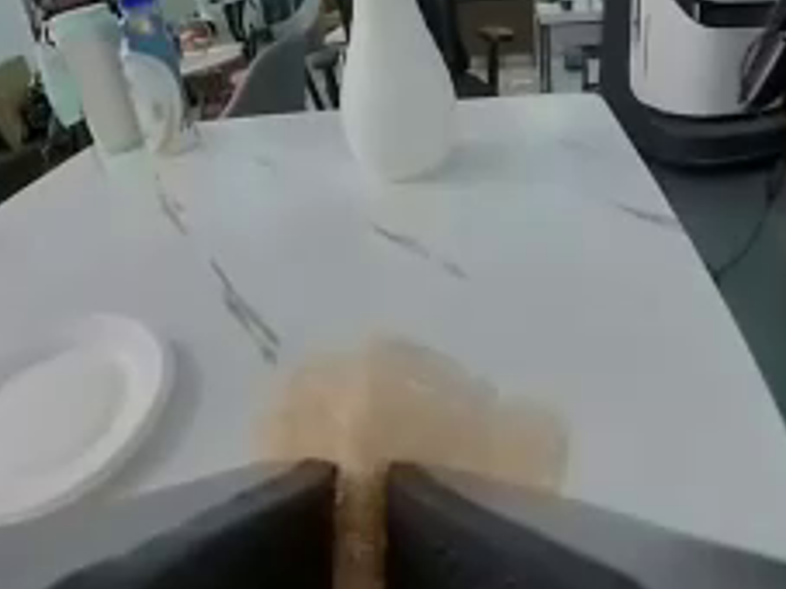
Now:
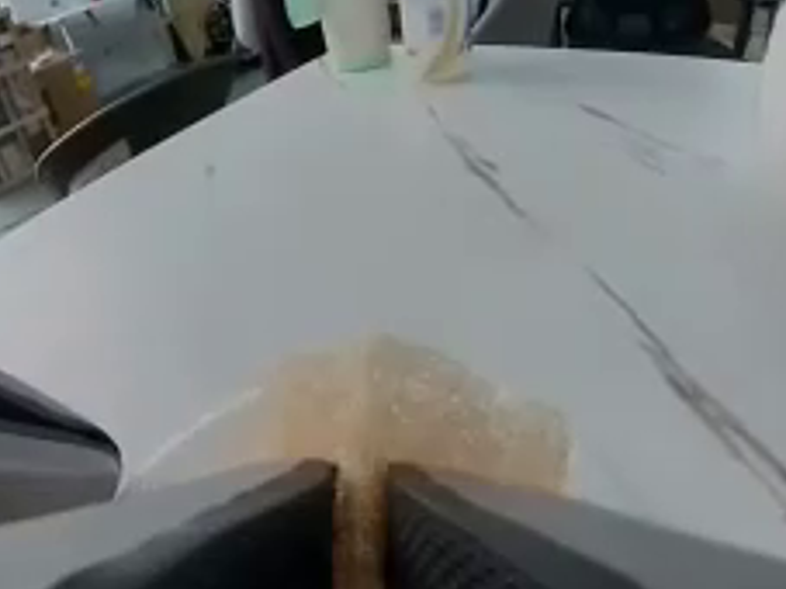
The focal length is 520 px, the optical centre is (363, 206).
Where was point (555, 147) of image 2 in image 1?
[223, 190]
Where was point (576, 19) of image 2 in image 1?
hidden
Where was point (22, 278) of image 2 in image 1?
out of view
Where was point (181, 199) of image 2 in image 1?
out of view
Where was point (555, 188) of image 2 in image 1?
[211, 216]
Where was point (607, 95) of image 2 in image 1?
[278, 147]
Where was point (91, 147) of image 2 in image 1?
out of view
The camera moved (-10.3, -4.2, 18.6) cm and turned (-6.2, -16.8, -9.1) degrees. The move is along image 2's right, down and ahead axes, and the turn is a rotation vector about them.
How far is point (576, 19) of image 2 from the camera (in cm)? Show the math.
Same point in image 1: hidden, so can't triangulate
Depth by eye ≈ 163.7 cm
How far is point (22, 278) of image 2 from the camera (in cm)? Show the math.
Same point in image 1: out of view, so can't triangulate
Depth by eye ≈ 28.4 cm
